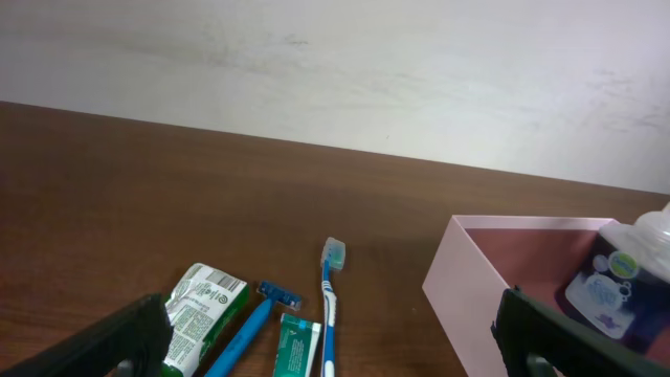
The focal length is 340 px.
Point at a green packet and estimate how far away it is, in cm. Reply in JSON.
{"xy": [300, 331], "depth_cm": 27.1}
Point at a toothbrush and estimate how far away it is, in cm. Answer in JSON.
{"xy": [333, 252], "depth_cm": 35.6}
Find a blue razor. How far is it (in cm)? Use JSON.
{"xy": [277, 294], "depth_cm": 29.9}
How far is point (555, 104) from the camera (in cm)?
60.2
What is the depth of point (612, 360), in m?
0.058
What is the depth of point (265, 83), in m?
0.572
